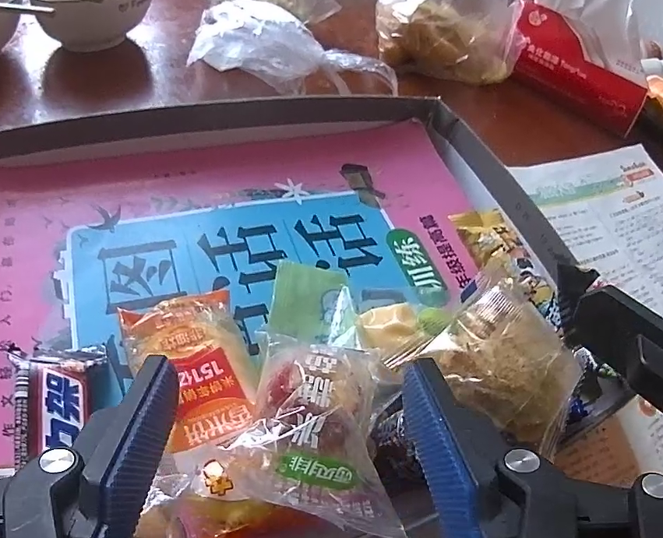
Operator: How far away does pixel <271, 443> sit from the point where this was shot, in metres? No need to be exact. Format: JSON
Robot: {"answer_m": 0.13}
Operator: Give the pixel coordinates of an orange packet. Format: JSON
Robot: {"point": [192, 371]}
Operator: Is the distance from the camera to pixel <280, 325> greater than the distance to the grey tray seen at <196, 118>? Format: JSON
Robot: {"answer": false}
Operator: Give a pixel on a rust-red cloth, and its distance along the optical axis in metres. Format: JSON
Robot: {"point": null, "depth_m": null}
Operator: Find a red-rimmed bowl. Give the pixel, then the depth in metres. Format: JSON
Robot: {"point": null, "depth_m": null}
